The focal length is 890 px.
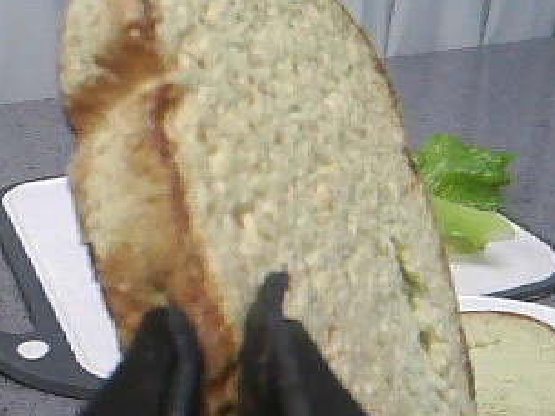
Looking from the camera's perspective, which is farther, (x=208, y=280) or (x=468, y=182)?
(x=468, y=182)

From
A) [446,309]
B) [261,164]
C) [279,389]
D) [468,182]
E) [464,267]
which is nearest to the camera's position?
[279,389]

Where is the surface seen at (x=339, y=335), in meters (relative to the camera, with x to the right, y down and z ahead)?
(0.010, 0.021, 0.146)

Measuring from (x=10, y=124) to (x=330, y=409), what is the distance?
0.678 m

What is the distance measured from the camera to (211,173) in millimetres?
127

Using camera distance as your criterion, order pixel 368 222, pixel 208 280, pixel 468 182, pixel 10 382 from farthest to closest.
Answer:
1. pixel 468 182
2. pixel 10 382
3. pixel 368 222
4. pixel 208 280

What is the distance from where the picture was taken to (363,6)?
36.03 inches

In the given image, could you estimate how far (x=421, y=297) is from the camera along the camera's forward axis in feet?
0.604

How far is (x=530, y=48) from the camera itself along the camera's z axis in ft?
3.266

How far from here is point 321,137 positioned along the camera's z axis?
165mm

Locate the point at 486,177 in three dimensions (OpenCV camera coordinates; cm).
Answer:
(13.9, -2.1, 60.5)

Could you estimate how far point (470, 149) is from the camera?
2.089ft

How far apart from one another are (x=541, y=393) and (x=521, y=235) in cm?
18.7

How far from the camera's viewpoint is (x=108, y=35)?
0.132 meters

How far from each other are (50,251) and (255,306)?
0.430 meters

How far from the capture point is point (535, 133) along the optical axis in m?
0.763

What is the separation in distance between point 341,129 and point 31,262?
0.380 meters

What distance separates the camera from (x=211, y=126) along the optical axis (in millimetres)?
133

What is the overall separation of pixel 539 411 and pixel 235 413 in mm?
316

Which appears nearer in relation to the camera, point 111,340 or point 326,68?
point 326,68

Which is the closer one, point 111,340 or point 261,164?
point 261,164

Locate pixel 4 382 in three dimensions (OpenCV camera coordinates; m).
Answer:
(-0.132, 0.084, 0.429)

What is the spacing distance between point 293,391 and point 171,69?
0.056 metres
